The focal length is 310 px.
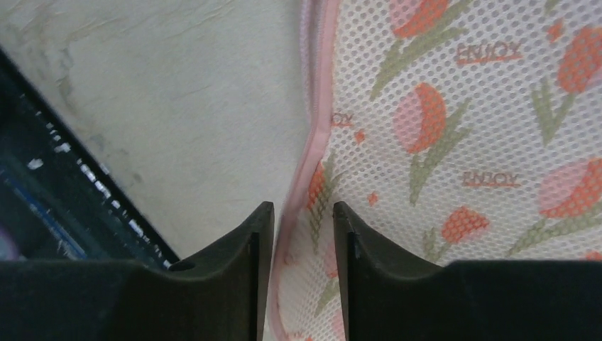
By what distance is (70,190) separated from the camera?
220 millimetres

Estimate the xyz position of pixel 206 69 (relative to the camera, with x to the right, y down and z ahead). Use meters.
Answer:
(-0.057, -0.060, 0.176)

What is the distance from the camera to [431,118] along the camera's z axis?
134 mm

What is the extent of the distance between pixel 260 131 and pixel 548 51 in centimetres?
14.0

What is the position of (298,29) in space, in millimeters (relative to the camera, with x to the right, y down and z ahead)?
(-4, -76, 159)

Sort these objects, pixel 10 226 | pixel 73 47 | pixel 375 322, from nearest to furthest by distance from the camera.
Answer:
1. pixel 375 322
2. pixel 73 47
3. pixel 10 226

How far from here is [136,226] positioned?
221 millimetres

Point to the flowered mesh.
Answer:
(462, 106)

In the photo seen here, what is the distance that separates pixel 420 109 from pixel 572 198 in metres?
0.07

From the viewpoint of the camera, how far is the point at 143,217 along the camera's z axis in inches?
8.66

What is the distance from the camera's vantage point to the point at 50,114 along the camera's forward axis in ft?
0.68

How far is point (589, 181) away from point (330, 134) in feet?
0.36

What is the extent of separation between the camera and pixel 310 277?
0.17 meters

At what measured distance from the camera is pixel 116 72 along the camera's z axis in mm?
188

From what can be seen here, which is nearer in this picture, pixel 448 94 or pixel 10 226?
pixel 448 94

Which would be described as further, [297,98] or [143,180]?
[143,180]

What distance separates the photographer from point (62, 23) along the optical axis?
185 mm

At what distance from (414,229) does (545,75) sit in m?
0.08
